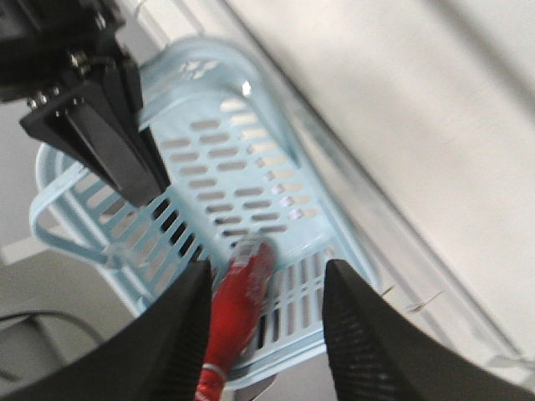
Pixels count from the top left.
| the slim red Coca-Cola bottle at <243, 293> gripper-relative location | left: 1.9cm, down: 16.7cm, forward: 23.3cm |
| the light blue slotted plastic basket at <252, 159> offset from gripper (L/R) | left: 1.2cm |
| the light blue slotted plastic basket at <252, 159> forward offset from fingertips along the tool axis | 32.9cm |
